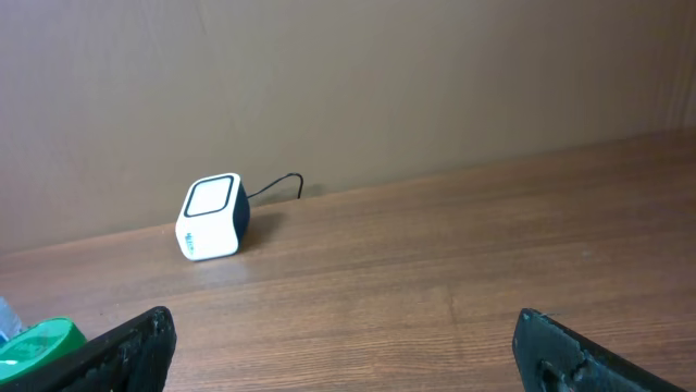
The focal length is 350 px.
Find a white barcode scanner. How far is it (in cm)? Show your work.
Pixel: (215, 210)
Endpoints: (176, 223), (249, 210)
Span in the image = sqrt((249 - 176)^2 + (223 - 210)^2) = 74 px
Actual span ≈ 10.9 cm
Distance from the camera = focal length * actual span / span in the image = 350 * 10.9 / 74 = 51.6 cm
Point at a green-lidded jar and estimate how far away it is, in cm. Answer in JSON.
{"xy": [54, 338], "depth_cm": 29.3}
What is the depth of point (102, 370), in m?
0.07
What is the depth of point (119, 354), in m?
0.07
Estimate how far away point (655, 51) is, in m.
0.54
